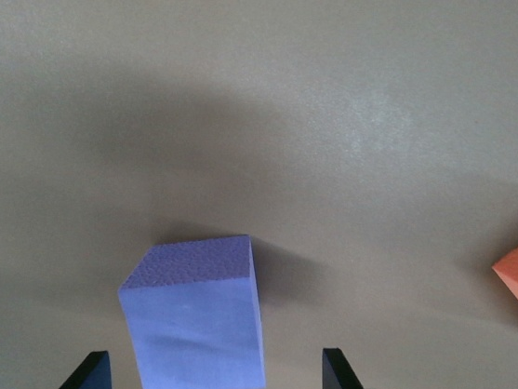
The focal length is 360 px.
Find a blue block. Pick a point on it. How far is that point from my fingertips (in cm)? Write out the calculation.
Where the fingertips would meet: pixel (216, 356), depth ≈ 16.4 cm
Blue block: pixel (189, 298), depth ≈ 16.0 cm
Ahead = object depth - fingertip depth = 16.0 - 16.4 = -0.4 cm
Right of the fingertips ≈ -1.2 cm
Down from the fingertips ≈ -2.7 cm
Straight-line distance = √(ahead² + right² + down²) = √((-0.4)² + (-1.2)² + (-2.7)²) = 3.0 cm
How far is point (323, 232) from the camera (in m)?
0.209
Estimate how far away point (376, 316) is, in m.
0.223
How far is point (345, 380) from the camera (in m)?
0.122
